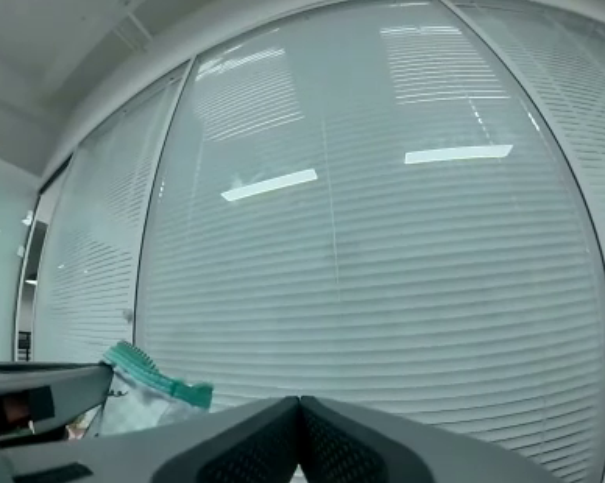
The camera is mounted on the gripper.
The 3D distance between the spot at pixel (268, 239) and the spot at pixel (443, 413) comes to 46.1 cm.
The spot at pixel (442, 421) sits 27.9 cm from the camera.
The spot at pixel (385, 245) has a depth from the camera of 41.2 cm.
In this photo, of the spot at pixel (418, 134) and the spot at pixel (195, 256), the more distant one is the spot at pixel (195, 256).
The camera is separated from the spot at pixel (443, 413) by 28.3 cm.
Looking through the camera, the spot at pixel (268, 239) is about 49.5 cm away.
Along the camera's viewing axis, the spot at pixel (222, 396) is 40.9 cm out.
